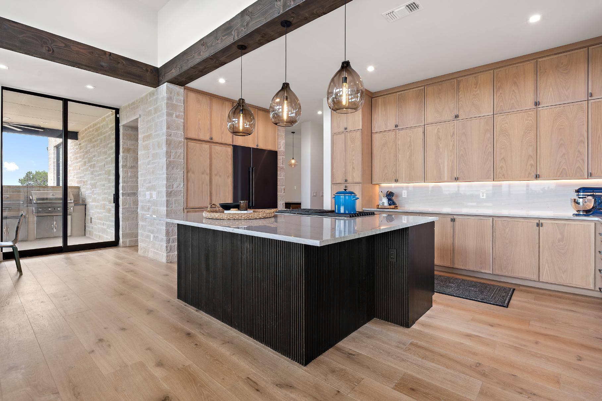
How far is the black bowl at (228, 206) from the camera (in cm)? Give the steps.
Edges: (219, 206), (239, 206)
Physical size ≈ 18.2 cm
Apparent size = 239 − 219 = 20 px
Focal length ≈ 300 px
Depth = focal length × physical size ÷ apparent size = 300 × 18.2 ÷ 20 = 273.0 cm
